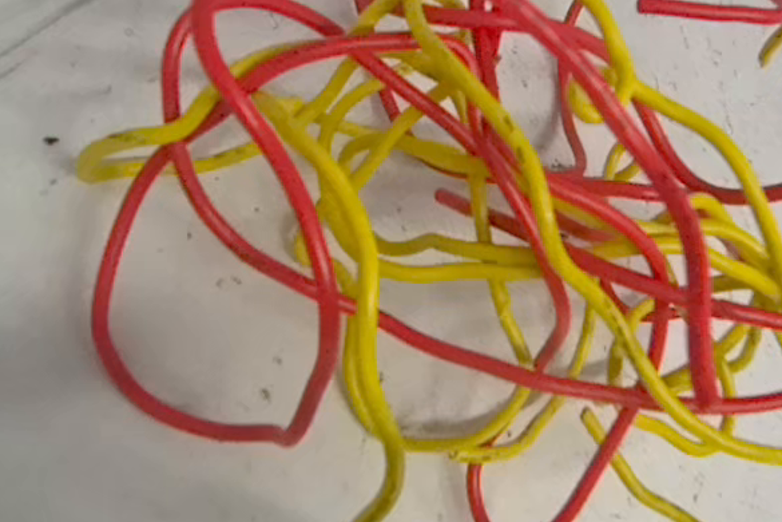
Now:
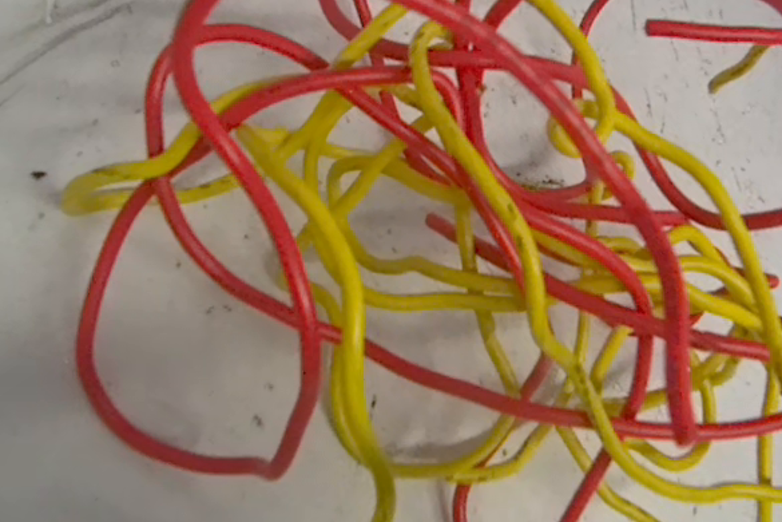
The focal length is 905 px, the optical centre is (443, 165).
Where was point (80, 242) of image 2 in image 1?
[94, 209]
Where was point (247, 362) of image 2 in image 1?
[258, 332]
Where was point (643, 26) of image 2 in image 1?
[659, 8]
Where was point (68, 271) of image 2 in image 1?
[81, 237]
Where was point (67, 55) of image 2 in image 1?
[81, 21]
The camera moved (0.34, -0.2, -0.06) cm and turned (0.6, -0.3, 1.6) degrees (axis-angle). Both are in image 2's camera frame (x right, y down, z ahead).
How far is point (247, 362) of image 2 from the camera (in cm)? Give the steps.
In image 1: (258, 332)
Lens distortion: small, but non-square pixels can throw off triangulation
Estimated depth ≈ 17.0 cm
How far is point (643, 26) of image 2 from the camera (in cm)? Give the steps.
In image 1: (659, 8)
Lens distortion: small, but non-square pixels can throw off triangulation
Estimated depth ≈ 27.5 cm
